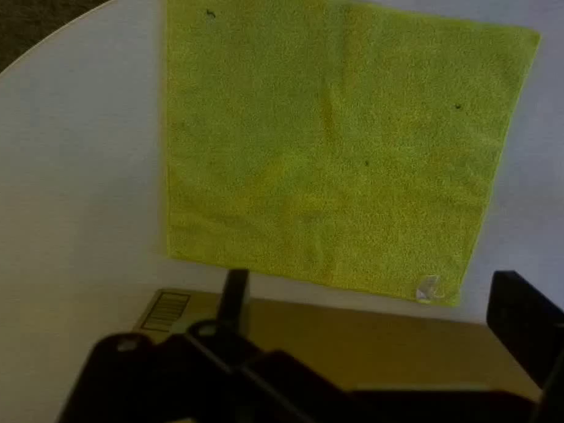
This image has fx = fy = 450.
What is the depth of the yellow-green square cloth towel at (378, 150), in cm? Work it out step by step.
Real span ~ 36.4 cm
Endpoints: (165, 117), (495, 168)
Span in the image = sqrt((495 - 165)**2 + (168 - 117)**2) = 334 px
Depth = focal length * real span / span in the image = 450 * 36.4 / 334 = 49.0 cm
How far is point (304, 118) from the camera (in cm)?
48.1
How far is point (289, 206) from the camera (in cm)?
52.6
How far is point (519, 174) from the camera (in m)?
0.486
